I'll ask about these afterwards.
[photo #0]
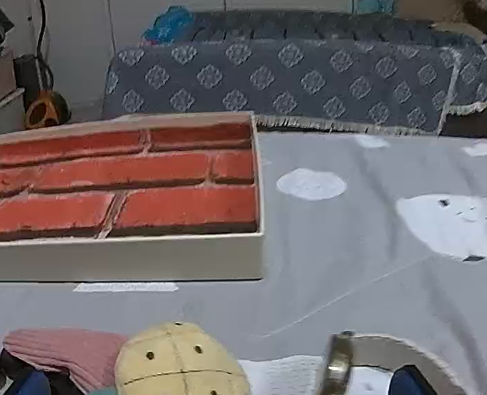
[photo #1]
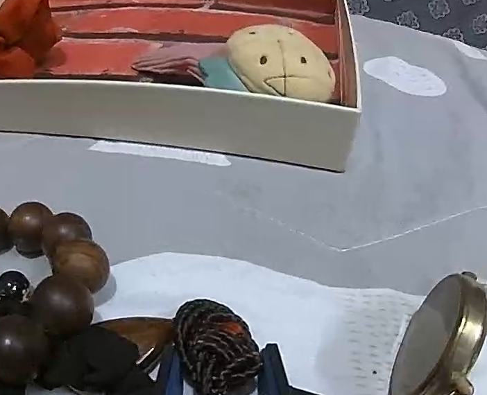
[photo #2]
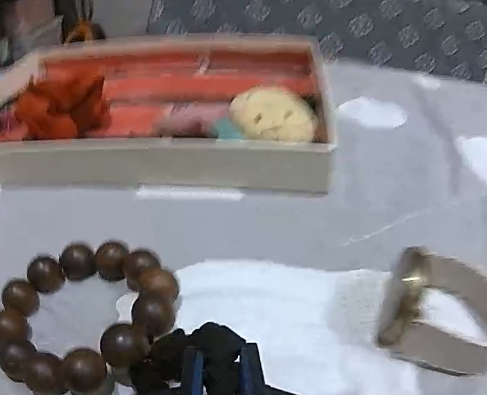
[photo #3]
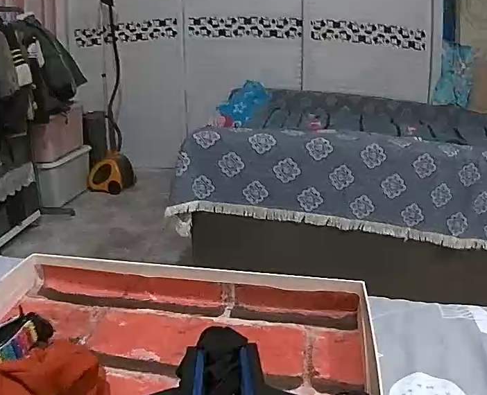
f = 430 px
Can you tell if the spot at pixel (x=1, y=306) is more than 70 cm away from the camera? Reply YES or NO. NO
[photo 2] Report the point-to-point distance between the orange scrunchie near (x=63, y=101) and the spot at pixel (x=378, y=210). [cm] 23.9 cm
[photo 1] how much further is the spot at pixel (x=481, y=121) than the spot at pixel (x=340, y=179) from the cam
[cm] 5.0 cm
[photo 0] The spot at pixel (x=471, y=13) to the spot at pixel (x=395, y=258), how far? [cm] 345.9 cm
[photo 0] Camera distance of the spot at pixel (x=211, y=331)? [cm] 23.1 cm
